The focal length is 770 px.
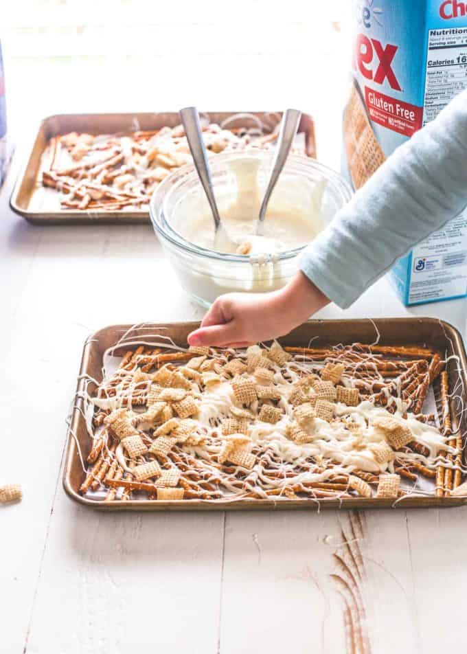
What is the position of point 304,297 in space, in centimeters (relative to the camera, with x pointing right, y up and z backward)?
(7, 3, -70)

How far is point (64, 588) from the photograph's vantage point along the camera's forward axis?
0.67m

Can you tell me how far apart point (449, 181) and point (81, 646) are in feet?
1.60

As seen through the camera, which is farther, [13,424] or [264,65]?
[264,65]

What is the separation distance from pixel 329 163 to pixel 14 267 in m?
0.52

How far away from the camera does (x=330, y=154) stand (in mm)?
1243

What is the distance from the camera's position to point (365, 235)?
66 cm

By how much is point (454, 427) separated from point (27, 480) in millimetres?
431

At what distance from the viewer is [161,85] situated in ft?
4.99

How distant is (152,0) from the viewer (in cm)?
154

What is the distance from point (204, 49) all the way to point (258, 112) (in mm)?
381

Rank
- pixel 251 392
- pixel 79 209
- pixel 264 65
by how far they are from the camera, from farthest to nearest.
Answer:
pixel 264 65 > pixel 79 209 > pixel 251 392

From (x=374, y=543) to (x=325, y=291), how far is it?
23cm

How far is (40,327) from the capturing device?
3.14 feet

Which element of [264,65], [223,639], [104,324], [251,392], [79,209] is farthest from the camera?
[264,65]

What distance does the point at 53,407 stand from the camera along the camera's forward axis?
844 mm

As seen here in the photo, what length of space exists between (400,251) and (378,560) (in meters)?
0.27

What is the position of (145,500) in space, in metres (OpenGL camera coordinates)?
(-0.08, -0.16, -0.71)

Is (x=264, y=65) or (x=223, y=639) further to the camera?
(x=264, y=65)

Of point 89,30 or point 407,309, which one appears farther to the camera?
point 89,30

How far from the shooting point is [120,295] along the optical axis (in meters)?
1.01

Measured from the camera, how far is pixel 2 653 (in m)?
0.62

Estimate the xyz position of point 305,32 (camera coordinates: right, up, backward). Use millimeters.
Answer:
(150, 610, -1590)
